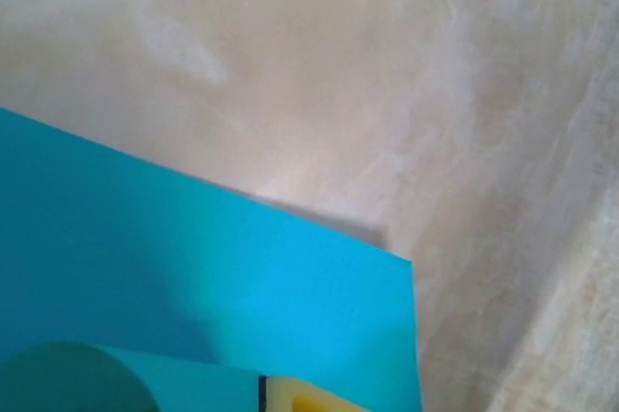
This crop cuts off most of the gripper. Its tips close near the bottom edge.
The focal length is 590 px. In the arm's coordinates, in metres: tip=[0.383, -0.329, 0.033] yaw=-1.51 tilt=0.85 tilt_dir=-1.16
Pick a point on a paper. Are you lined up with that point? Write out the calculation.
Paper: at (160, 263)
Spot straight below the gripper: (201, 377)
Offset right in the image ≈ -0.008 m
Offset up in the image ≈ 0.024 m
Image right, in the arm's axes = (cos(yaw), sin(yaw)) = (cos(-1.51), sin(-1.51)) = (0.061, -0.998)
Image up, in the arm's axes = (-sin(yaw), cos(yaw)) = (0.998, 0.061)
Move = offset right × image right + offset up × image up = -0.008 × (0.061, -0.998) + 0.024 × (0.998, 0.061) = (0.023, 0.009) m
Goal = tip + move = (0.383, -0.329) + (0.023, 0.009) = (0.406, -0.320) m
Length of the move = √(0.023² + 0.009²) = 0.025 m
Lined up (within 0.02 m)? 0.025 ≥ 0.02, so no
